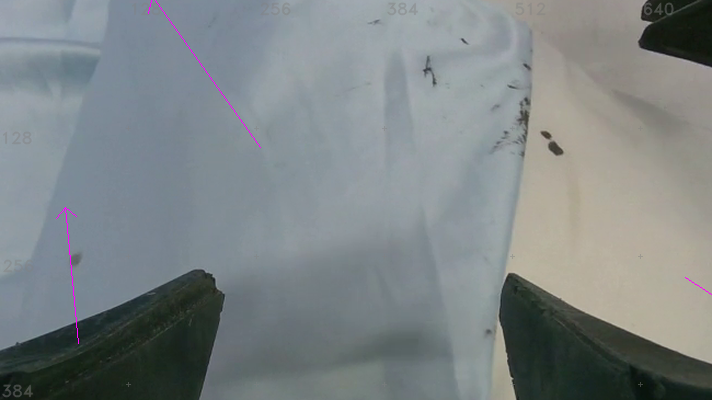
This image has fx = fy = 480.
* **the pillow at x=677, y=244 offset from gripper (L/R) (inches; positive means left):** -7
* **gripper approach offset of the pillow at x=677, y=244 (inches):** 3
